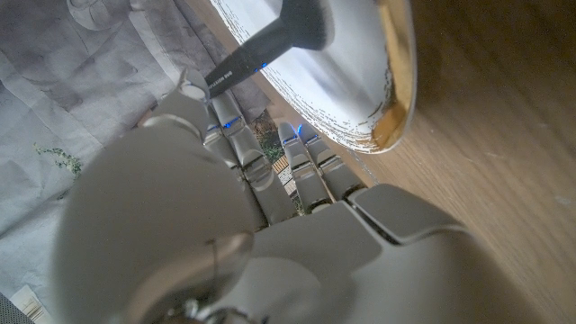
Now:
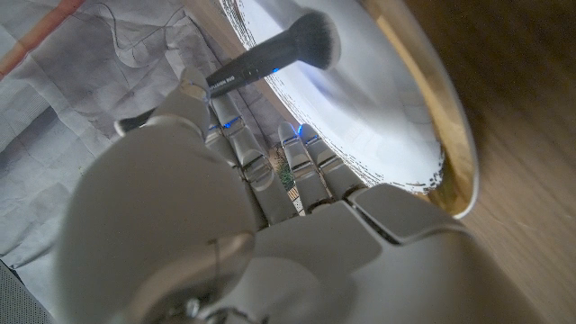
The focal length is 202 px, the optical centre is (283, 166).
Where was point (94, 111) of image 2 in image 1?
[47, 79]
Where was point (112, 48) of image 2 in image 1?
[65, 6]
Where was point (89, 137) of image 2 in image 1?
[44, 109]
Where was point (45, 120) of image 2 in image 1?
out of view
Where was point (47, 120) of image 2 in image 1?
out of view
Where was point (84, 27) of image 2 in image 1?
out of view
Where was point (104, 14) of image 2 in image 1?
out of view
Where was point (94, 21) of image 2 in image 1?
out of view
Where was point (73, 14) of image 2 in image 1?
out of view
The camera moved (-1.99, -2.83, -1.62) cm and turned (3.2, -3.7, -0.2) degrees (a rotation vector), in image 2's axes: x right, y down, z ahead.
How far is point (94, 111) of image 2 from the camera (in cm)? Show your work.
In image 1: (47, 79)
Lens distortion: small, but non-square pixels can throw off triangulation
Depth ≈ 54.8 cm
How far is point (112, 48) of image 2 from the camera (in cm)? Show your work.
In image 1: (65, 6)
Lens distortion: small, but non-square pixels can throw off triangulation
Depth ≈ 53.8 cm
